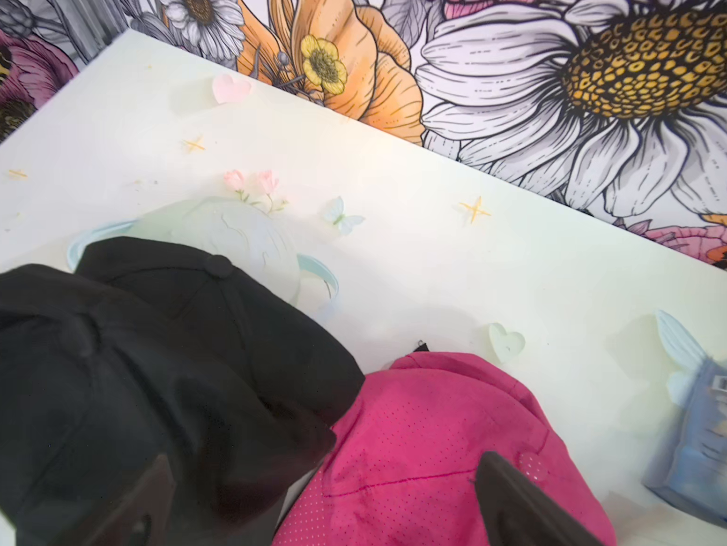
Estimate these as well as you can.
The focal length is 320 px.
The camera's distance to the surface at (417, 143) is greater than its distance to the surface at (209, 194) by 0.067 m.
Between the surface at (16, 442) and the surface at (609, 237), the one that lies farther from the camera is the surface at (609, 237).
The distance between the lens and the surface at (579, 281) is 0.350 m.
